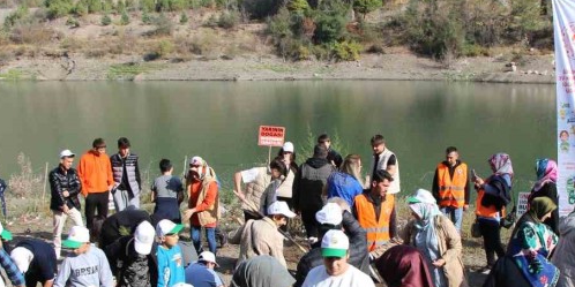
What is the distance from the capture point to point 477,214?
757 cm

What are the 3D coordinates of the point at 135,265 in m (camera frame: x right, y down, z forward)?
(-1.17, 0.95, 5.70)

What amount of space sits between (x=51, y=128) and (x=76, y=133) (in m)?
1.92

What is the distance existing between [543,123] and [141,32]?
41.7 metres

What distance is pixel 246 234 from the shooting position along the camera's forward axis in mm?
5489

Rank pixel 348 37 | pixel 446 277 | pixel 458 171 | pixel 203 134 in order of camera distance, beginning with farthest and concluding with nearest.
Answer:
pixel 348 37, pixel 203 134, pixel 458 171, pixel 446 277

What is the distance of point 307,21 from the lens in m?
59.8

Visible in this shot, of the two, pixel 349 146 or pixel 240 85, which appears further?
pixel 240 85

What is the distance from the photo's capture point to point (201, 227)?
8.52m

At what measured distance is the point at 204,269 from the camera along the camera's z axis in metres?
5.29

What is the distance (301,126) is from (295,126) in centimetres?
31

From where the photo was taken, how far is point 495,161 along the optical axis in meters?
7.44

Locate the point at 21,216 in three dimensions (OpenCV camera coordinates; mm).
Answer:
(-4401, 1230, 12560)

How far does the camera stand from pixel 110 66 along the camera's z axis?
183 feet

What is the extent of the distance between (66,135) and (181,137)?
438 cm

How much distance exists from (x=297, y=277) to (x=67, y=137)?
908 inches

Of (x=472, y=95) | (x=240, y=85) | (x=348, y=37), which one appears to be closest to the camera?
(x=472, y=95)

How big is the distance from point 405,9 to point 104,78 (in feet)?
81.4

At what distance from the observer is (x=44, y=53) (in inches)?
2325

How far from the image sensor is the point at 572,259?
5.08m

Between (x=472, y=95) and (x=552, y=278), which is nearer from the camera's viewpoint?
(x=552, y=278)

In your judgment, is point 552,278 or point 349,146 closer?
point 552,278

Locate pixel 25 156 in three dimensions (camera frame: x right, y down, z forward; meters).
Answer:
(-7.79, 0.41, 22.73)
